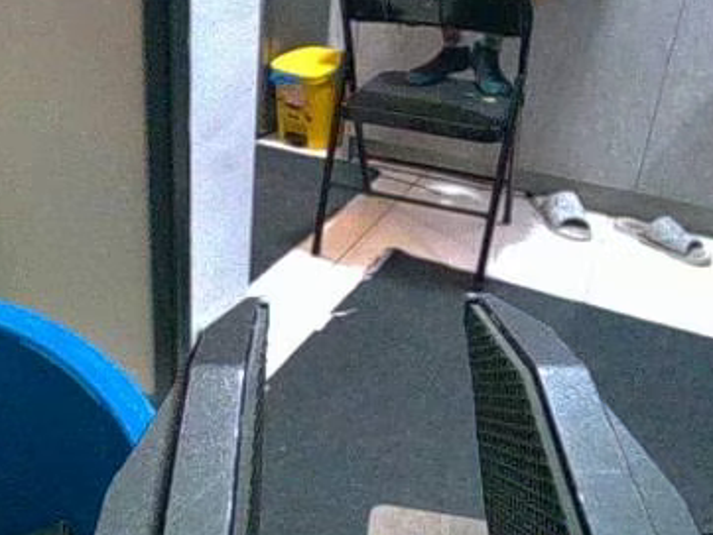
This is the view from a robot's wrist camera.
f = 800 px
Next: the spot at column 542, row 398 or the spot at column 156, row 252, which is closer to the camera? The spot at column 542, row 398.
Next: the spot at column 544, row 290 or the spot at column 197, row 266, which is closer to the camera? The spot at column 197, row 266.
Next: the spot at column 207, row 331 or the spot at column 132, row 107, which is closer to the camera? The spot at column 207, row 331.
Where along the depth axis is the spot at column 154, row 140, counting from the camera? 1.068 metres.
